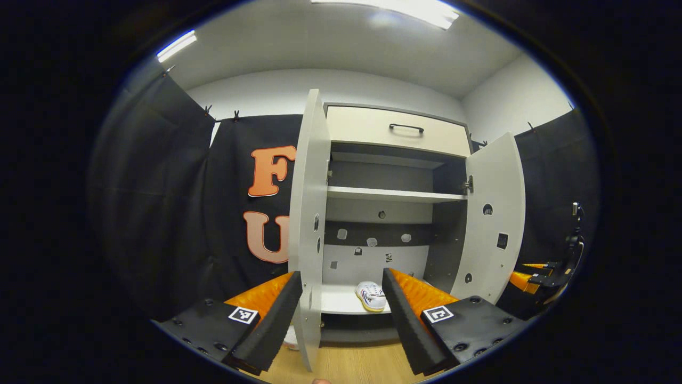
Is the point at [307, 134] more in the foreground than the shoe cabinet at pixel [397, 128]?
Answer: Yes.
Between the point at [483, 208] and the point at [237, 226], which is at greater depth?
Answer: point at [237, 226]
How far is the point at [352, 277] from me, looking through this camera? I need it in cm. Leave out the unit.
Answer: 70.6
